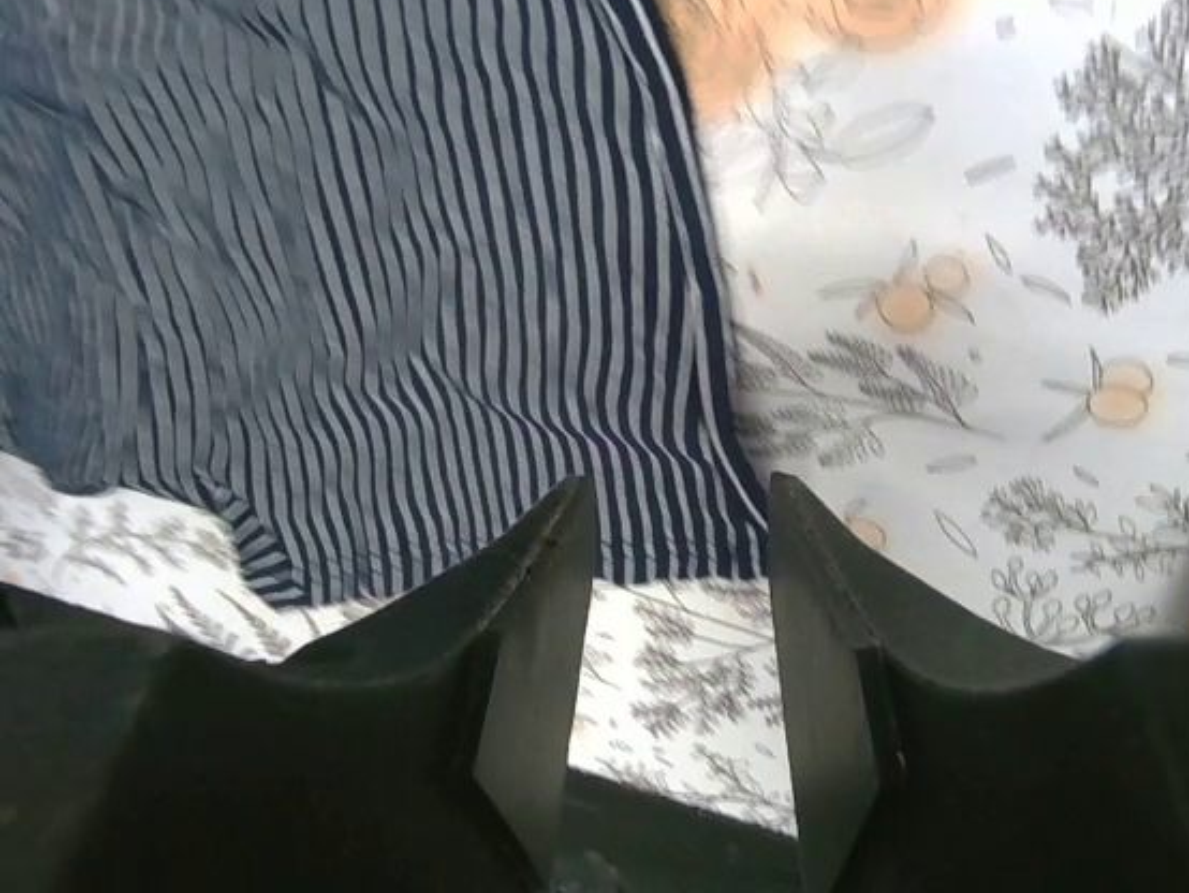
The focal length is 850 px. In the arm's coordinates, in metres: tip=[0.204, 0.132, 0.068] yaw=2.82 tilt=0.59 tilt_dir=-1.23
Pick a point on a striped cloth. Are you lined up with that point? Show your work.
Striped cloth: pixel (359, 239)
Where the gripper would land: (779, 373)
Offset right in the picture ≈ -0.121 m
Offset up in the picture ≈ 0.022 m
Picture right, in the arm's axes = (cos(yaw), sin(yaw)) = (cos(2.82), sin(2.82)) = (-0.949, 0.316)
Picture up, in the arm's axes = (-sin(yaw), cos(yaw)) = (-0.316, -0.949)
Move = offset right × picture right + offset up × picture up = -0.121 × (-0.949, 0.316) + 0.022 × (-0.316, -0.949) = (0.108, -0.059) m
Goal = tip + move = (0.204, 0.132) + (0.108, -0.059) = (0.312, 0.073) m
Length of the move = √(0.108² + (-0.059)²) = 0.123 m
Lined up (within 0.02 m)? 0.123 ≥ 0.02, so no
